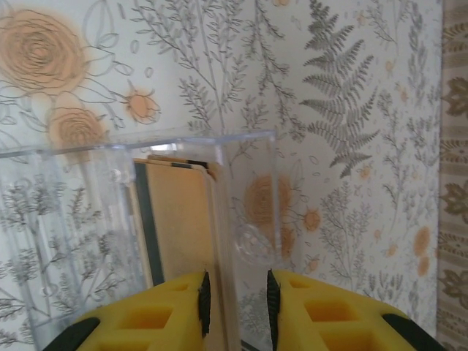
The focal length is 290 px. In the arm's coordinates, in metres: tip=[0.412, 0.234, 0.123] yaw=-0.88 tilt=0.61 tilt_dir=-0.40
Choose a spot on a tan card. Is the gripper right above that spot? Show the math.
Tan card: pixel (179, 219)
Going straight down, the gripper lands at: (227, 273)
Error right in the image ≈ -0.010 m
Error up in the image ≈ 0.018 m
Image right, in the arm's axes = (cos(yaw), sin(yaw)) = (cos(-0.88), sin(-0.88)) = (0.637, -0.771)
Image up, in the arm's axes = (-sin(yaw), cos(yaw)) = (0.771, 0.637)
Move = error right × image right + error up × image up = -0.010 × (0.637, -0.771) + 0.018 × (0.771, 0.637) = (0.008, 0.019) m
New position = tip + move = (0.412, 0.234) + (0.008, 0.019) = (0.420, 0.253) m
Length of the move = √(0.008² + 0.019²) = 0.021 m
Lined up (within 0.02 m)? 0.021 ≥ 0.02, so no
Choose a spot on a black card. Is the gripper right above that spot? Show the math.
Black card: pixel (145, 219)
Going straight down, the gripper lands at: (227, 273)
Error right in the image ≈ -0.018 m
Error up in the image ≈ 0.014 m
Image right, in the arm's axes = (cos(yaw), sin(yaw)) = (cos(-0.88), sin(-0.88)) = (0.637, -0.771)
Image up, in the arm's axes = (-sin(yaw), cos(yaw)) = (0.771, 0.637)
Move = error right × image right + error up × image up = -0.018 × (0.637, -0.771) + 0.014 × (0.771, 0.637) = (-0.001, 0.023) m
New position = tip + move = (0.412, 0.234) + (-0.001, 0.023) = (0.411, 0.257) m
Length of the move = √((-0.001)² + 0.023²) = 0.023 m
Lined up (within 0.02 m)? 0.023 ≥ 0.02, so no
